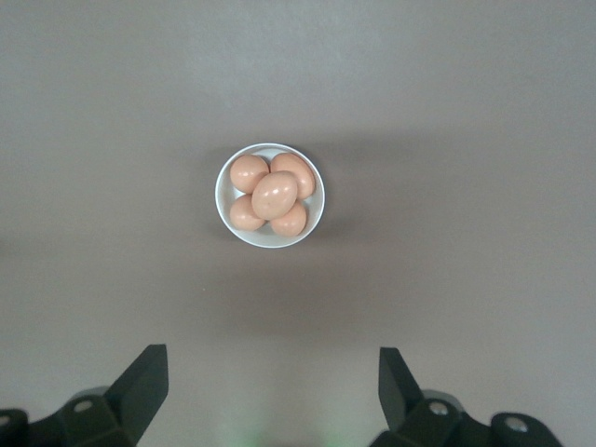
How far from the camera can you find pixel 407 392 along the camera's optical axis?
0.114 m

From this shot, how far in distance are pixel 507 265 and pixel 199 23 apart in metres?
0.471

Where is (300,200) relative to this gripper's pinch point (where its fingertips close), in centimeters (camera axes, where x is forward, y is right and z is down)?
(25.0, 1.1, -8.8)

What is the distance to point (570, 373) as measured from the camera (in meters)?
0.532

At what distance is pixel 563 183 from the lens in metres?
0.430

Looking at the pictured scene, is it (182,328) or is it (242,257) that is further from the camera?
(182,328)

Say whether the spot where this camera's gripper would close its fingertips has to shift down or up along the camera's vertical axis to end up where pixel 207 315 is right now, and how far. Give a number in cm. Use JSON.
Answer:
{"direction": "down", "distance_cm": 6.7}

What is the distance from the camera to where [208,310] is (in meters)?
0.502

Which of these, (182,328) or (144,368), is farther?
(182,328)

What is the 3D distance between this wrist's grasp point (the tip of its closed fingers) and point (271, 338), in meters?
0.370

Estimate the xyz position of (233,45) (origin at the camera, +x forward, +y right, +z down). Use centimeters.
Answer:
(38.2, -7.2, -19.2)

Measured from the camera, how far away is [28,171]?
435mm

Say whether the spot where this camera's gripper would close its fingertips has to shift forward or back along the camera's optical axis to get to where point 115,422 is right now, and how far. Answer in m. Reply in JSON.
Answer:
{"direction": "back", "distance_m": 0.058}

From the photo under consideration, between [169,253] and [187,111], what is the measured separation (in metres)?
0.184

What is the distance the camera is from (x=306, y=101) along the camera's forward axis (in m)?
0.402

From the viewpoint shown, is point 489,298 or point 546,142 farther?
point 489,298

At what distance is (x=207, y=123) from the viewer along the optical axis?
1.351ft

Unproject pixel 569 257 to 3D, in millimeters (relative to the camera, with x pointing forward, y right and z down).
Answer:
(465, 351, 42)

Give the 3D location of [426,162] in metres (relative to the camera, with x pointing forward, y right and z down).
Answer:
(0.424, 0.148, -0.074)

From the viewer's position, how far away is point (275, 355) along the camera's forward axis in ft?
1.731

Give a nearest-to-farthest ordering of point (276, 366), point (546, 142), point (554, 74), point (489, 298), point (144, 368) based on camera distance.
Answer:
point (144, 368), point (554, 74), point (546, 142), point (489, 298), point (276, 366)

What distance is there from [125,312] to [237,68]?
1.190 feet

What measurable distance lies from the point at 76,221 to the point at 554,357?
2.261 feet

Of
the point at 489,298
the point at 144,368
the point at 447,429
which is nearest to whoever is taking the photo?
the point at 447,429

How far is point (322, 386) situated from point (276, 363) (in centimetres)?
8.3

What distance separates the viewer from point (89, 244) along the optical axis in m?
0.468

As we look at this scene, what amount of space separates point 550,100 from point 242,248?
0.398m
